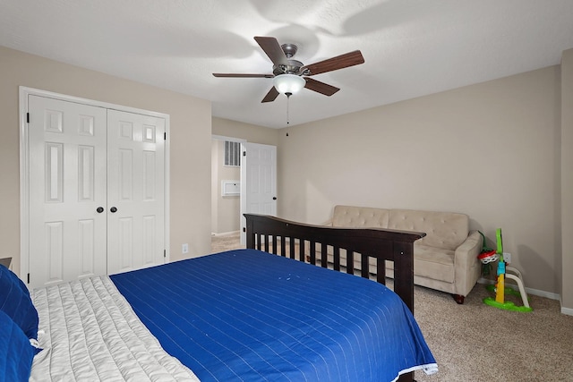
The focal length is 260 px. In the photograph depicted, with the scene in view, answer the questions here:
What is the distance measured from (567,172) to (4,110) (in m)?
5.03

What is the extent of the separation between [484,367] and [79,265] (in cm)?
358

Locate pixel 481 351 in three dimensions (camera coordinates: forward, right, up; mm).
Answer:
(1882, 1387, -1141)

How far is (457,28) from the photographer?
2.04 metres

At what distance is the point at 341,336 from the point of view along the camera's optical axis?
3.19ft

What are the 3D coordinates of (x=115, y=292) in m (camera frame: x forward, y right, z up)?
(1.35, -0.88, -0.52)

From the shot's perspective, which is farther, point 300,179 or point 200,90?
point 300,179

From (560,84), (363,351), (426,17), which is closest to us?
(363,351)

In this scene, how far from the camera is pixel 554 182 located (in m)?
2.69

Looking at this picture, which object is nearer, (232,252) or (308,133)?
(232,252)

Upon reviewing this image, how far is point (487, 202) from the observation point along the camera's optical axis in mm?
3098

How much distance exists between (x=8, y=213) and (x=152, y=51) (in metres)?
1.93

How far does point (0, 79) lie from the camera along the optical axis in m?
2.30

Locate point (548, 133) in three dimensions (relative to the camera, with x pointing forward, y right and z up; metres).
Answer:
(2.72, 2.70, 0.59)

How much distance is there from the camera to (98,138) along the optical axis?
9.21ft

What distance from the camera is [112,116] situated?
114 inches

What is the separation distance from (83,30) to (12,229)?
184cm

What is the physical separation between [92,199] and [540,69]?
16.0 feet

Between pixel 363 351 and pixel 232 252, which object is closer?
pixel 363 351

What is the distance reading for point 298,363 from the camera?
0.82m

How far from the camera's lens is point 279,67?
2.11m

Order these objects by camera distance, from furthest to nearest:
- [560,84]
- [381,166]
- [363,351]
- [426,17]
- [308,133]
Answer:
[308,133], [381,166], [560,84], [426,17], [363,351]

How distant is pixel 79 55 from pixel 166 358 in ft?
9.47
